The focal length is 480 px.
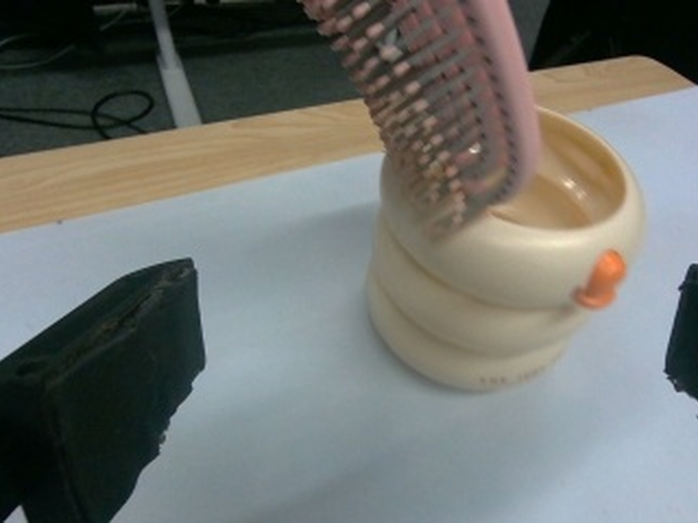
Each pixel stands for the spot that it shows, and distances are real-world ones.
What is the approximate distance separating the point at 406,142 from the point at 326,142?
0.816 feet

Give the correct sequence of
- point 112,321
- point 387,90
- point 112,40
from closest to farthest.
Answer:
1. point 112,321
2. point 387,90
3. point 112,40

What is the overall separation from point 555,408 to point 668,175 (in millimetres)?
232

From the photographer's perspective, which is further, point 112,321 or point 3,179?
point 3,179

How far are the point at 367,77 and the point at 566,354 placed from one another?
0.182 m

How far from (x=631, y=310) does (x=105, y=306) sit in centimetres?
26.3

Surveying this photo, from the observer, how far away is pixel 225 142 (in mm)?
360

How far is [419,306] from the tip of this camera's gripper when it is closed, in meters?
0.073

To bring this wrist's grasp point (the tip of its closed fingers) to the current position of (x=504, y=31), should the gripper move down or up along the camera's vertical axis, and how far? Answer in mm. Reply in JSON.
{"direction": "up", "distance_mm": 56}

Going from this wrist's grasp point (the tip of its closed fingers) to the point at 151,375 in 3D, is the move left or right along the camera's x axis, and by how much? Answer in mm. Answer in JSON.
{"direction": "left", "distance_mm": 50}

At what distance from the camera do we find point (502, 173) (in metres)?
0.122

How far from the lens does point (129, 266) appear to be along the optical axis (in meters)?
0.255

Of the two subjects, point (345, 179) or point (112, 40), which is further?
point (112, 40)

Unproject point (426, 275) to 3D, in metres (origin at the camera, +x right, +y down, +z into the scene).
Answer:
(0.029, 0.005, 0.175)

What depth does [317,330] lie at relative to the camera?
235mm

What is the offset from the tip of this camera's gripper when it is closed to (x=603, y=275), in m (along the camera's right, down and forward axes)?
(0.063, -0.003, 0.036)

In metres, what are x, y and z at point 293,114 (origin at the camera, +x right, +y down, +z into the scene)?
(-0.044, -0.120, 0.390)

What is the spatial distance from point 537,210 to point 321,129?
0.212 metres

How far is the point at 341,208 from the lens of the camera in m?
0.292

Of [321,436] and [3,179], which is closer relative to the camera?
[321,436]

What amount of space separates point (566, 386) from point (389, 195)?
0.132 metres

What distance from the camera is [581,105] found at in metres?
0.424

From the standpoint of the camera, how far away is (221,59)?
5.329 feet

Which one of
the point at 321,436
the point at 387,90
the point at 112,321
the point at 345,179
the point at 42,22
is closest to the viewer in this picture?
the point at 112,321

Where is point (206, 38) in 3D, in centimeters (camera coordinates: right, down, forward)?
(-50.0, -79.1, 172.1)

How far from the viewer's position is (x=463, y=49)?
10.0cm

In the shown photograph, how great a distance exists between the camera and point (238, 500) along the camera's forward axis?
0.183 meters
